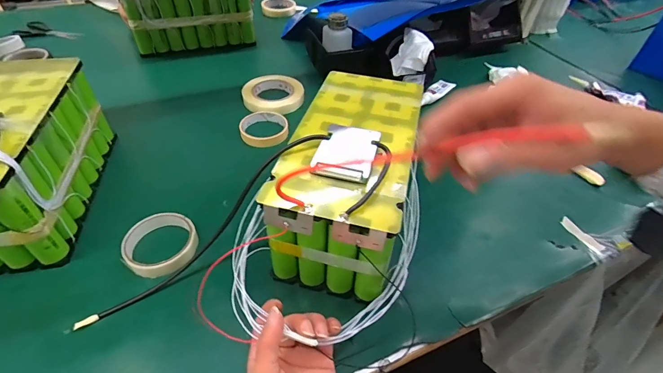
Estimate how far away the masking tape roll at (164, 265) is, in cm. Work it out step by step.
Opposite edges: (120, 245), (198, 245)
True size ≈ 10.1 cm
Apparent size = 198 − 120 = 78 px
Focal length ≈ 350 px
Depth = focal length × true size ÷ apparent size = 350 × 10.1 ÷ 78 = 45.3 cm
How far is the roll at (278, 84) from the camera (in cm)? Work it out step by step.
Opposite edges: (241, 91), (304, 96)
True size ≈ 12.8 cm
Apparent size = √((304 − 241)² + (96 − 91)²) = 63 px
Depth = focal length × true size ÷ apparent size = 350 × 12.8 ÷ 63 = 71.1 cm
